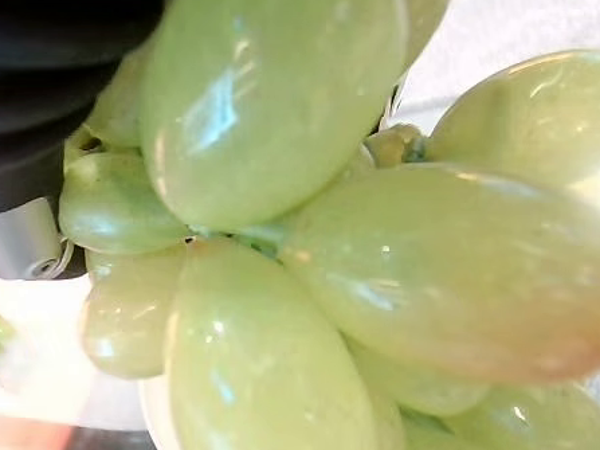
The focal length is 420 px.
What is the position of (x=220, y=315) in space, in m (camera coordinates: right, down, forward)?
(-0.012, 0.013, 0.062)

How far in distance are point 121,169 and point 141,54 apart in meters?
0.024

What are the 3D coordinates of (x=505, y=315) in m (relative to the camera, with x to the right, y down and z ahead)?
(0.026, 0.011, 0.056)

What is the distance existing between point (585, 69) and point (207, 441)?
80 mm

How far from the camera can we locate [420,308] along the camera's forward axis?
58 mm

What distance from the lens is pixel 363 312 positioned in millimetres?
61

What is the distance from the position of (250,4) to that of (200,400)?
0.173ft

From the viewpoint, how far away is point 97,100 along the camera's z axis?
0.226ft

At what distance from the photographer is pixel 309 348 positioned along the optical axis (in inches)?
2.38

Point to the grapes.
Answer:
(391,257)

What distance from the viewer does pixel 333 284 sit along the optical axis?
62mm

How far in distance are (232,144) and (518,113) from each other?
0.046m

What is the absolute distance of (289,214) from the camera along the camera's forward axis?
0.068m

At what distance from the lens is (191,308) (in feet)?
0.214

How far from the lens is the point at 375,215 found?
62mm
